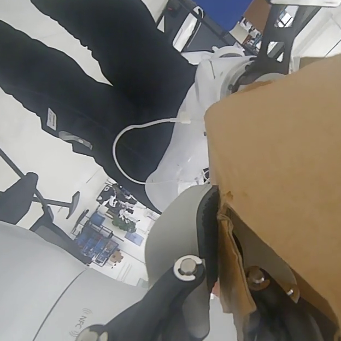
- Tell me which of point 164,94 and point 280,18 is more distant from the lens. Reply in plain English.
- Of the two, point 164,94 and point 280,18, the farther is point 164,94.
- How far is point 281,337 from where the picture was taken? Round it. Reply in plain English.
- In this image, the depth of point 281,337 is roughly 0.07 meters.
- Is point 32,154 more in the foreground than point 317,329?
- No.
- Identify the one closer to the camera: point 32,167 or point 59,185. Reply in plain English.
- Comparing point 32,167 with point 59,185, the nearer to the camera is point 32,167.
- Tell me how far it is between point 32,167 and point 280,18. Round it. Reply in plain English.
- The estimated distance from point 280,18 to point 32,167 is 2.59 meters.
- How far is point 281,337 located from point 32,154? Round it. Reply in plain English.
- A string stretched from point 281,337 to point 32,154 would measure 2.57 meters.
